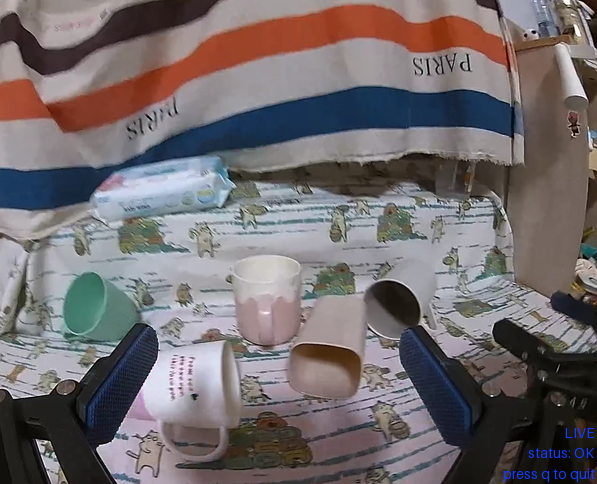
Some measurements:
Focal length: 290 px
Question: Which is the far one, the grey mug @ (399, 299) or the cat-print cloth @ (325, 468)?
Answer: The grey mug

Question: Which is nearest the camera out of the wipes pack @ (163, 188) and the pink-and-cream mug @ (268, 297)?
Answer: The pink-and-cream mug

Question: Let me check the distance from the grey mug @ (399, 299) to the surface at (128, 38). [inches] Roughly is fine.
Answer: Around 23 inches

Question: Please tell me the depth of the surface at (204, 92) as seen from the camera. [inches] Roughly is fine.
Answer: Around 15 inches

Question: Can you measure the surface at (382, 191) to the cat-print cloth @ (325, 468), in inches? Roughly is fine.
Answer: Around 18 inches

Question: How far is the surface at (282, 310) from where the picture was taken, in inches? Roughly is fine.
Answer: Around 13 inches

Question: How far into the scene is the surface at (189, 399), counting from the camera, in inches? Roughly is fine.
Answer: Around 7 inches

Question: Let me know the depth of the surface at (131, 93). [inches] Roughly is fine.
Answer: Around 14 inches

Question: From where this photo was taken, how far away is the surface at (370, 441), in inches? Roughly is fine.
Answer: Around 8 inches

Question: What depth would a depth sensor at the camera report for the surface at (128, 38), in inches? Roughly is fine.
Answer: Around 12 inches

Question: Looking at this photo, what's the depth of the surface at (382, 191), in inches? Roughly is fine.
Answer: Around 20 inches

